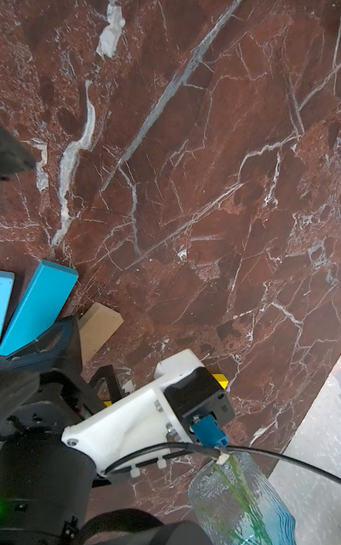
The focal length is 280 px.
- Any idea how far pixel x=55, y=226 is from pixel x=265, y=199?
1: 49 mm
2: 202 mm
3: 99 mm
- 2
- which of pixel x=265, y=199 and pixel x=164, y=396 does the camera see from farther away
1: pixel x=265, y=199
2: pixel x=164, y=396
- 1
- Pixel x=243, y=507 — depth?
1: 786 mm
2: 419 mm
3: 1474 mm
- 2
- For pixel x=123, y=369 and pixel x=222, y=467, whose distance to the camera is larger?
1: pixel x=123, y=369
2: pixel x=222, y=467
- 2
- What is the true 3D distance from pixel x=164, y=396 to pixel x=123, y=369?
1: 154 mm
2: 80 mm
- 1
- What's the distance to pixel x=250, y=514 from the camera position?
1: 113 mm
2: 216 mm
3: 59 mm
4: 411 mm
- 4
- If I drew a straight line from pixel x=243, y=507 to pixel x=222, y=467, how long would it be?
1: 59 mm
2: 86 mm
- 1
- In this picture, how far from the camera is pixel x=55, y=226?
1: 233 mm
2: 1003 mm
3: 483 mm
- 1
